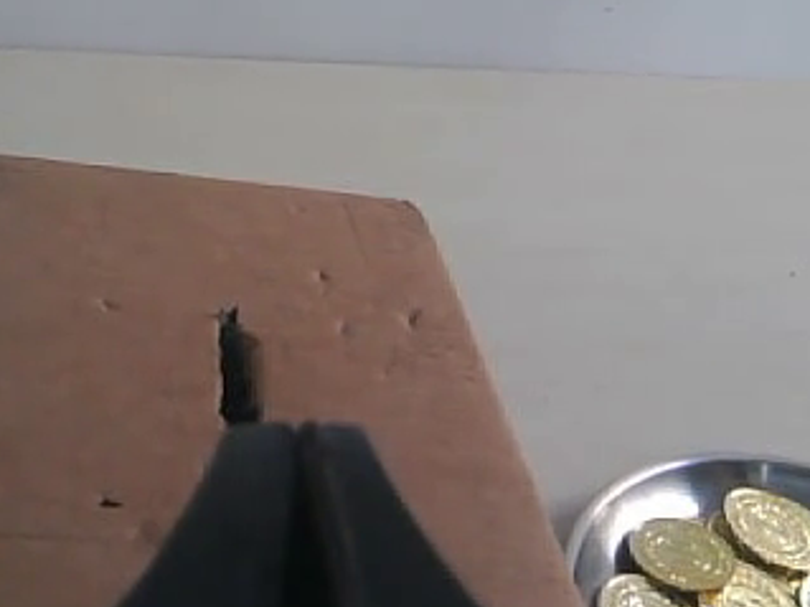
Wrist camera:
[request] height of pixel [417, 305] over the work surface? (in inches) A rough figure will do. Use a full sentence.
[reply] Measured up from the work surface, pixel [417, 305] is at 4 inches.
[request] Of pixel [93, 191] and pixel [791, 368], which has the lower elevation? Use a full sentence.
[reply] The one that's lower is pixel [791, 368].
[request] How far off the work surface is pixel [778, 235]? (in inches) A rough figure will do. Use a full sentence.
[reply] Measured up from the work surface, pixel [778, 235] is at 0 inches.
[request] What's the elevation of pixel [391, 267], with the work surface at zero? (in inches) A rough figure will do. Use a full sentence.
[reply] Relative to the work surface, the height of pixel [391, 267] is 4 inches.
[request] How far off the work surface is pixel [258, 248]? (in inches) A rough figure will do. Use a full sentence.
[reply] Pixel [258, 248] is 4 inches above the work surface.
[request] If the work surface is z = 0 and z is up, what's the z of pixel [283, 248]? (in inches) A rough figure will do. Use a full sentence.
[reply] Relative to the work surface, the height of pixel [283, 248] is 4 inches.
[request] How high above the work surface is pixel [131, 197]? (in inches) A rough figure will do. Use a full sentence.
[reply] Measured up from the work surface, pixel [131, 197] is at 4 inches.
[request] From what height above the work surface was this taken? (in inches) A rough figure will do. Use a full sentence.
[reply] The camera is 11 inches above the work surface.
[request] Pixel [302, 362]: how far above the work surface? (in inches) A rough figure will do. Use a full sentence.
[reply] Measured up from the work surface, pixel [302, 362] is at 4 inches.
